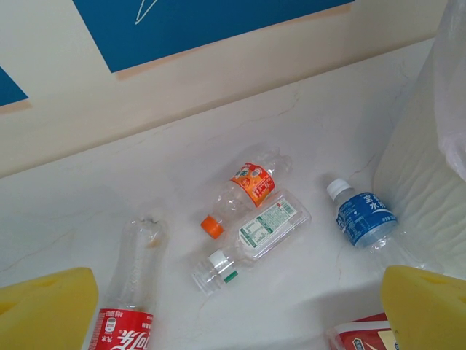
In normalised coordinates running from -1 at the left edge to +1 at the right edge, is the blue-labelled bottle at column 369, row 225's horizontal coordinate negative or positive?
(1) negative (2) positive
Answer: (2) positive
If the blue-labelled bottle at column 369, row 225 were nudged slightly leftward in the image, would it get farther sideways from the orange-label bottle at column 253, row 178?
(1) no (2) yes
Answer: (1) no
